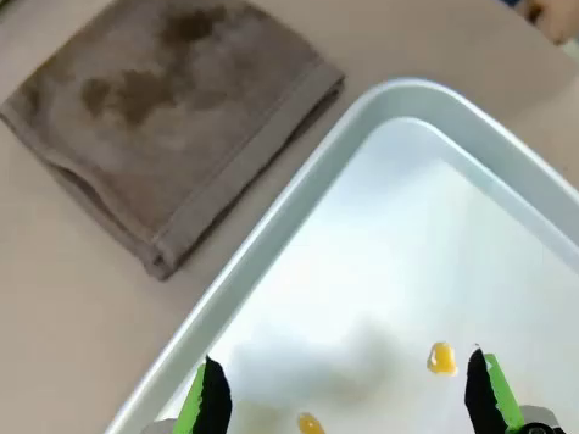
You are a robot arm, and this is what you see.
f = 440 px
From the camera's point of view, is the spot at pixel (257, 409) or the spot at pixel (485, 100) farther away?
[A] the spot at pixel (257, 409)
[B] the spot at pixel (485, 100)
B
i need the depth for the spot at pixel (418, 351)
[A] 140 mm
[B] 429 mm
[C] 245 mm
C
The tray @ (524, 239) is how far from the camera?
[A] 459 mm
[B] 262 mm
B
